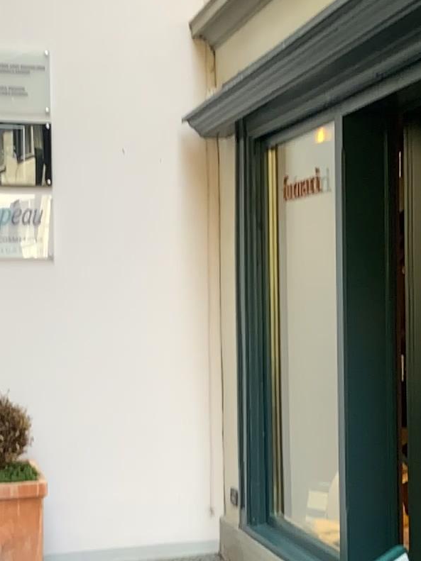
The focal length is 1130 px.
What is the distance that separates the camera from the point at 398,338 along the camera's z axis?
430 cm

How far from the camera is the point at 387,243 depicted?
13.9 feet

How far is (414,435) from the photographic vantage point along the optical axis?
425 cm

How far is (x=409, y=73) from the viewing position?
3.55 m

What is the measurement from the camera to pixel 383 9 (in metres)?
3.21
